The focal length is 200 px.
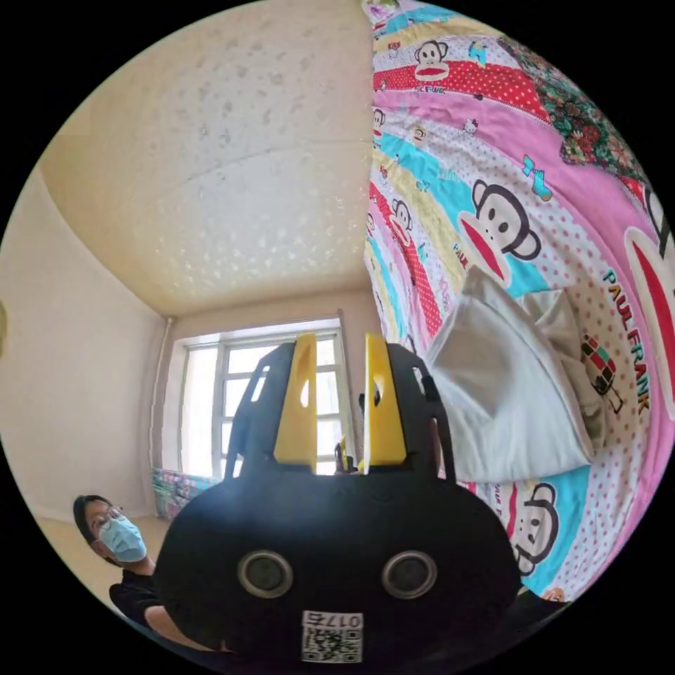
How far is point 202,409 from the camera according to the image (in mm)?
1797

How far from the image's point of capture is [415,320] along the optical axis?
0.76 metres

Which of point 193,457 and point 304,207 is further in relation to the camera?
point 193,457

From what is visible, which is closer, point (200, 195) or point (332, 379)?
point (200, 195)

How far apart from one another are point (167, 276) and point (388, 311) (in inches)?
73.23

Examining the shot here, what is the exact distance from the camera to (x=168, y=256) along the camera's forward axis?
1.11 metres

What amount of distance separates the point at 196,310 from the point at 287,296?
3.531 feet

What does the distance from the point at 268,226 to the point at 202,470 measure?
2.36 meters

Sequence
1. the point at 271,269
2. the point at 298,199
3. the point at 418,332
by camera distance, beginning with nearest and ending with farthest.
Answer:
the point at 418,332 < the point at 298,199 < the point at 271,269

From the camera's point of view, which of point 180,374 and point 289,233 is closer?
point 289,233

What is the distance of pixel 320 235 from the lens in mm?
1300

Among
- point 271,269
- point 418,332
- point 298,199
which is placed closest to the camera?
point 418,332

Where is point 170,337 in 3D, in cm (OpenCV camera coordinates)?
(-195.4, -8.9, 183.5)

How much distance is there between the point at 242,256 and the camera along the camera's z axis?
1.35 meters

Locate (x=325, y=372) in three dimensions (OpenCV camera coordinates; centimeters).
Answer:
(-10.6, 26.0, 189.1)

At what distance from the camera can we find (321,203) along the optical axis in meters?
1.05

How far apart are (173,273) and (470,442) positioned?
2142 mm

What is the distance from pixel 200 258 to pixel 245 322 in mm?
785

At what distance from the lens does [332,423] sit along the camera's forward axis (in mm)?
1734

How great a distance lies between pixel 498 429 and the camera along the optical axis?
0.955ft

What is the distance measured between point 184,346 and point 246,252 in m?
1.54

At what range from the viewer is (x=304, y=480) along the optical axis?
0.158 feet

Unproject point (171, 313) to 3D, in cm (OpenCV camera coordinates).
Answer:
(-191.7, -37.3, 179.4)
